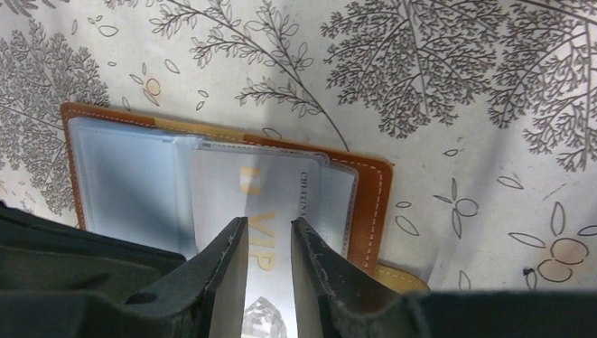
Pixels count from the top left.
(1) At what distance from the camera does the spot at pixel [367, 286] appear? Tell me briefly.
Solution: About 8.1 centimetres.
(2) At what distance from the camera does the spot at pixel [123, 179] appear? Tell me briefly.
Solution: About 17.8 centimetres.
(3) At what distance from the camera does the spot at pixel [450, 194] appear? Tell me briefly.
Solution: About 13.3 centimetres.
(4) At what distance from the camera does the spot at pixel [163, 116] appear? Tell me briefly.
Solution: About 16.8 centimetres.
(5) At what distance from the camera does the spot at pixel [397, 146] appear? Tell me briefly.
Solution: About 13.5 centimetres.
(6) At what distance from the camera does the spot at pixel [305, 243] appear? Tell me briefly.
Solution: About 11.2 centimetres.
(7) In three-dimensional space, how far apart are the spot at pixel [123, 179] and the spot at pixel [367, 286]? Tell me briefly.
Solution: Around 13.8 centimetres.
